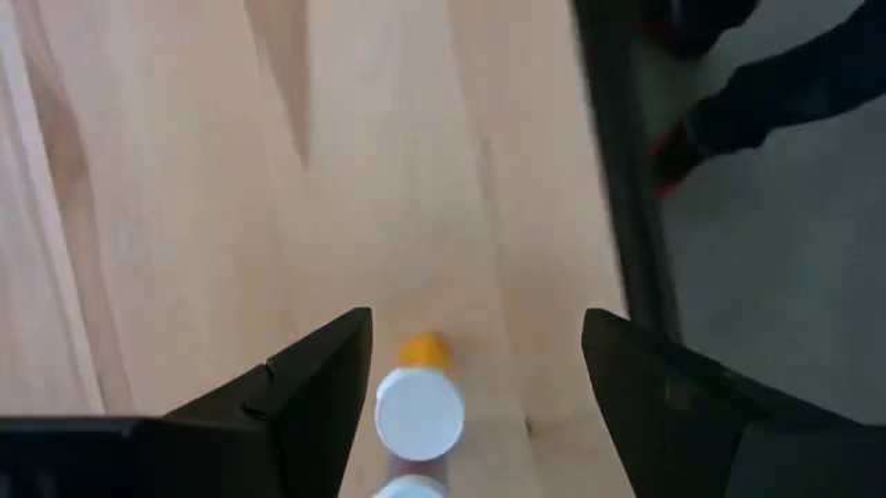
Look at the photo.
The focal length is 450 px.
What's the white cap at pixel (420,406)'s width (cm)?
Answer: Probably around 2.7 cm.
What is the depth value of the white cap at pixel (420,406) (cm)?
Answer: That's 13.5 cm.
